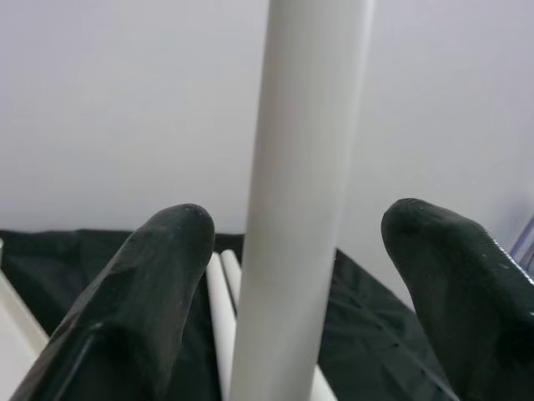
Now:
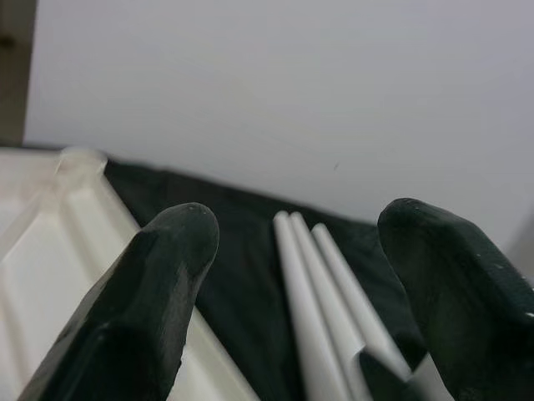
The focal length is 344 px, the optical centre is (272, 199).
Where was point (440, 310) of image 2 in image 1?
on the gripper
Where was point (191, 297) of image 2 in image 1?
on the gripper
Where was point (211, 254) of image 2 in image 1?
on the gripper
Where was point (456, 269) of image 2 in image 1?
on the gripper
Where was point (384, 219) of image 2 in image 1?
on the gripper
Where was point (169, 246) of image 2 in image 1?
on the gripper
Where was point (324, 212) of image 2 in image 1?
hidden
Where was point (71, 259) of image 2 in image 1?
out of view
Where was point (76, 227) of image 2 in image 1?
out of view
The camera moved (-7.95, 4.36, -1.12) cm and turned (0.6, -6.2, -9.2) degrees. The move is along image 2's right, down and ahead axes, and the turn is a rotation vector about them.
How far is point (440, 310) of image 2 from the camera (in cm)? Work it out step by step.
Match in image 1: it moves with the camera, so can't triangulate
Depth by eye ≈ 7.2 cm
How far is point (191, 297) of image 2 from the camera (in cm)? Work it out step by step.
Match in image 1: it moves with the camera, so can't triangulate
Depth by eye ≈ 8.2 cm
